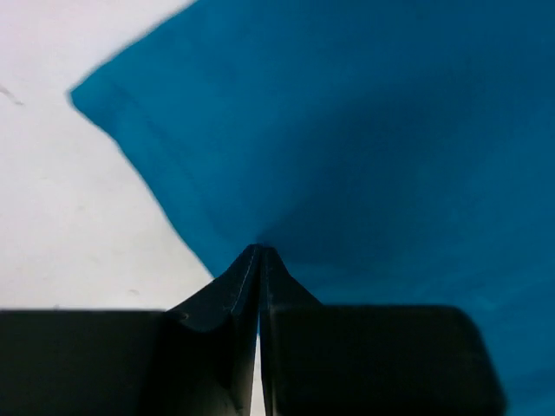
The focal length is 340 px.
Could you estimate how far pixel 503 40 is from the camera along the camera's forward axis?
10.9 cm

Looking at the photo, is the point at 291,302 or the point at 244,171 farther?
the point at 244,171

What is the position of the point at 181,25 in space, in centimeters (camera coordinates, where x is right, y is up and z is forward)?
(-3.4, 7.0, 12.5)

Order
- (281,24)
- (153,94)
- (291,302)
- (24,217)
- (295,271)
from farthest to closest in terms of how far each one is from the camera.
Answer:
(24,217), (295,271), (153,94), (281,24), (291,302)

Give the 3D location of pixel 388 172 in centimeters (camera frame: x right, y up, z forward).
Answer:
(4.7, 1.6, 13.8)

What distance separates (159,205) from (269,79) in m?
0.078

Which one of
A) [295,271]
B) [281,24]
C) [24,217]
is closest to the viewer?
[281,24]

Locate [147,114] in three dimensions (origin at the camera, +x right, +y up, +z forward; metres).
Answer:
(-0.055, 0.043, 0.146)

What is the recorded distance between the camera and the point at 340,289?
0.166 meters

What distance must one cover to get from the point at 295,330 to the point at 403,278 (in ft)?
0.454

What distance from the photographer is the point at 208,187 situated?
0.157 m

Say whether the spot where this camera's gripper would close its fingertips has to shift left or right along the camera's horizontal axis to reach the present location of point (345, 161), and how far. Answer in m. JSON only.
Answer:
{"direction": "right", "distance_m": 0.035}

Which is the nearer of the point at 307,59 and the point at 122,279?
the point at 307,59

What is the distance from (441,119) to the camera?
0.125m

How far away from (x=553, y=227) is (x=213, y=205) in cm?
14.2

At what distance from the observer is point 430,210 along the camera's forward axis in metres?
0.141

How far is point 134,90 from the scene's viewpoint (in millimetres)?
142

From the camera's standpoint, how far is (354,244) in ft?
0.509

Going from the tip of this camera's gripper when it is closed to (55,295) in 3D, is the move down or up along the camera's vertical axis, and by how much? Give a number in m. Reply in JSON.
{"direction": "down", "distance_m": 0.034}

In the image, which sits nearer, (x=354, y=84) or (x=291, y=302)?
(x=291, y=302)

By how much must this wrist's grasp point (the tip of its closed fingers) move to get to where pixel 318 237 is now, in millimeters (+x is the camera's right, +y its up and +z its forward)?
(26, 5, 8)

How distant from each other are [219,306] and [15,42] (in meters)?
0.150

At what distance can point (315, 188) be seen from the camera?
0.483 ft

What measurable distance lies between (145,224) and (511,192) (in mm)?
162

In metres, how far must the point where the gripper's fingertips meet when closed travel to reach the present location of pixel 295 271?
0.026

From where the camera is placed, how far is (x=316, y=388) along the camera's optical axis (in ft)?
0.098

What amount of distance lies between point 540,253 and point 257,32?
0.143 metres
